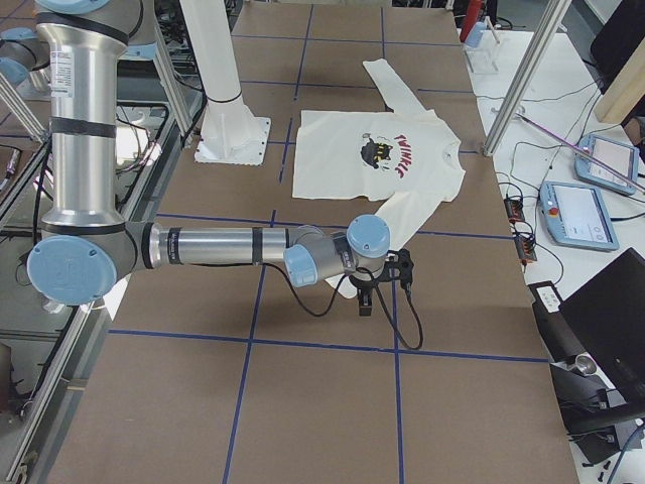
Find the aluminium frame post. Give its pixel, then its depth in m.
(554, 16), 1.011 m
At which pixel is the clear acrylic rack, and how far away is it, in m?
(481, 48), 1.958 m
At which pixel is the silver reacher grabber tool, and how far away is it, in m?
(577, 149), 1.578 m
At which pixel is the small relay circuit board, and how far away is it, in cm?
(514, 208), 137.3 cm
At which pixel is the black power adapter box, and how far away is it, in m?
(558, 332), 1.076 m
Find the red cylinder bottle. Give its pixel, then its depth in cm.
(471, 16), 200.5 cm
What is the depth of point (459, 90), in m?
1.694
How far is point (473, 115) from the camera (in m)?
1.592
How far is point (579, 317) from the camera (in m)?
0.959
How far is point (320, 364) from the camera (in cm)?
98.2
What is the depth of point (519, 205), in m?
1.362
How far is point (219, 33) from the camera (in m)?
1.096
